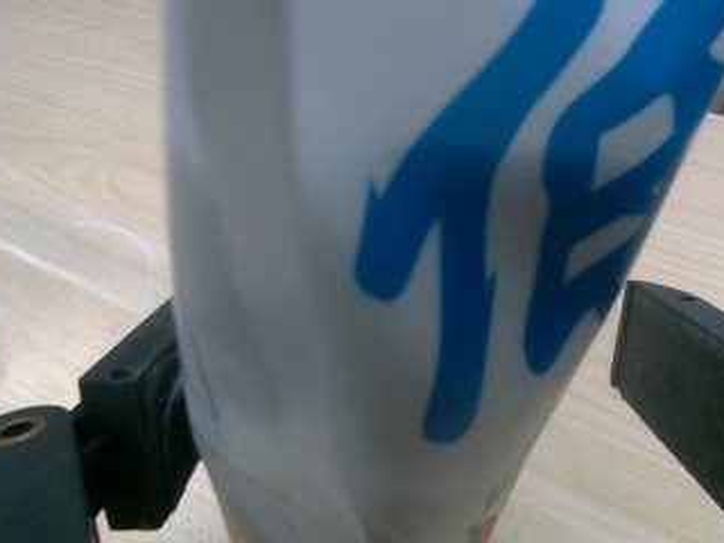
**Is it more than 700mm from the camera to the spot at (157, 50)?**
No

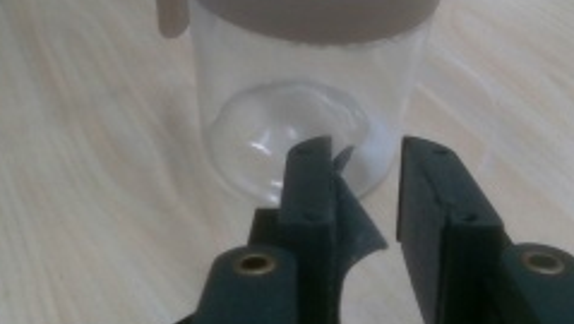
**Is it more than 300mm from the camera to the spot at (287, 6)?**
No

